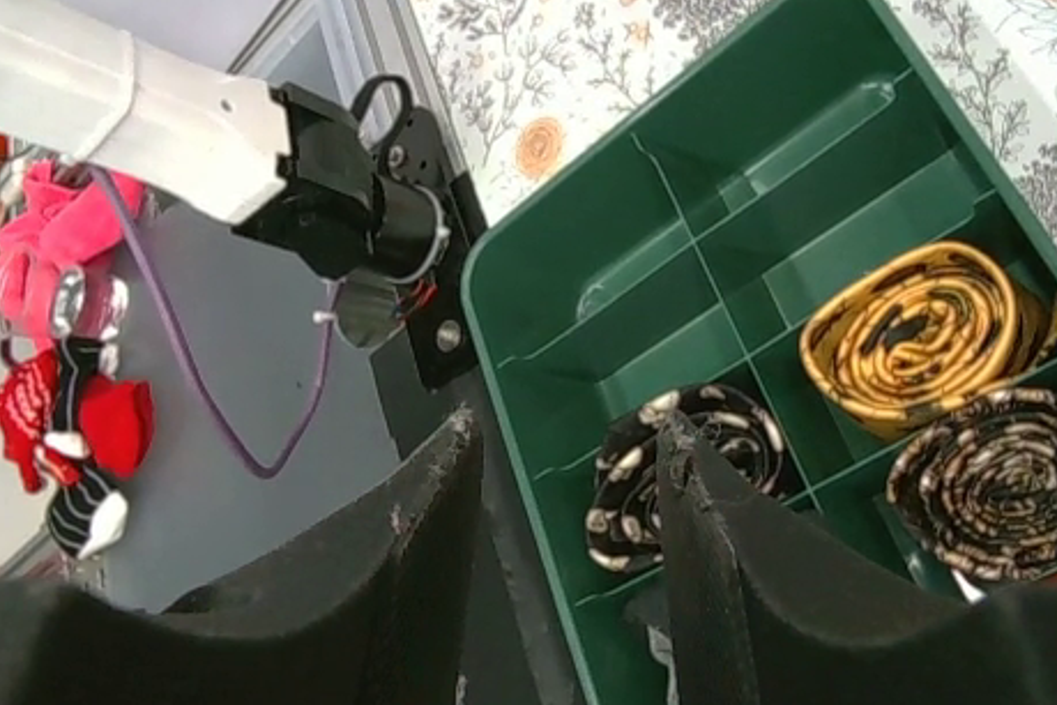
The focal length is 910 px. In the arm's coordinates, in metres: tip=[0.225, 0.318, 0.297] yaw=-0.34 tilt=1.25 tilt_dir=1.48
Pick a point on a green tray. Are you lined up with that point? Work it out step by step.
Green tray: pixel (880, 176)
Going straight down, the gripper lands at: (952, 511)
Error right in the image ≈ -0.024 m
Error up in the image ≈ 0.149 m
Image right, in the arm's axes = (cos(yaw), sin(yaw)) = (cos(-0.34), sin(-0.34)) = (0.943, -0.333)
Image up, in the arm's axes = (-sin(yaw), cos(yaw)) = (0.333, 0.943)
Move = error right · image right + error up · image up = -0.024 · (0.943, -0.333) + 0.149 · (0.333, 0.943) = (0.027, 0.148) m
Target = tip + move = (0.225, 0.318) + (0.027, 0.148) = (0.252, 0.466) m
Distance to move = √(0.027² + 0.148²) = 0.150 m
Lined up (within 0.02 m)? 0.150 ≥ 0.02, so no
